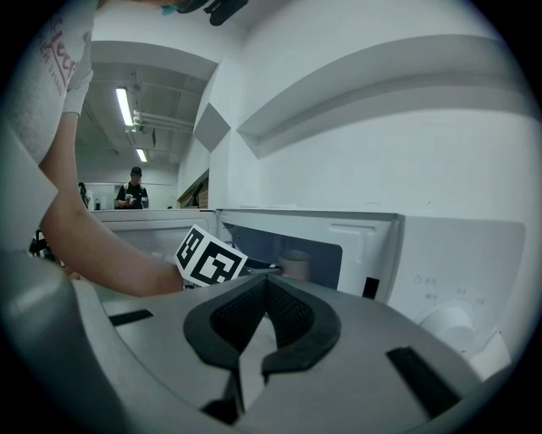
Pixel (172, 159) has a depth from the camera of 4.118 metres.
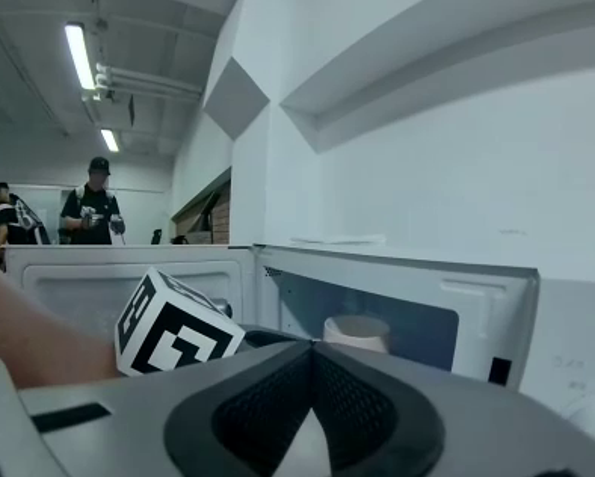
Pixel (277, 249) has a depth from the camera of 0.320 metres.
